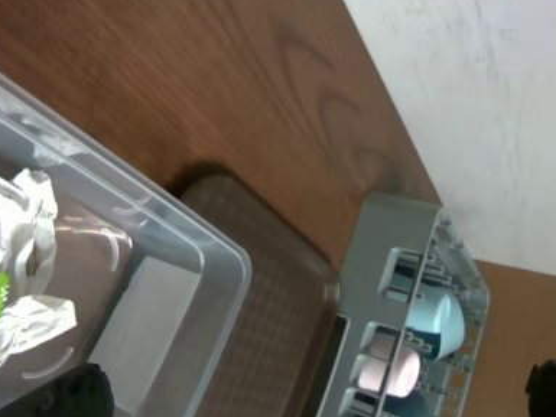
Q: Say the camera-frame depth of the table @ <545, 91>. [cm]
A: It's 51.2cm away.
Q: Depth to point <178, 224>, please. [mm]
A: It's roughly 267mm from the lens.
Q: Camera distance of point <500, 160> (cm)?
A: Looks like 68.0cm.
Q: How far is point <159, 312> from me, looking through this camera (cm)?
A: That's 30.4cm.
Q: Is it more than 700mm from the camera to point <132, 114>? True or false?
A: False
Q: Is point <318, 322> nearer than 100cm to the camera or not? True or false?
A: True
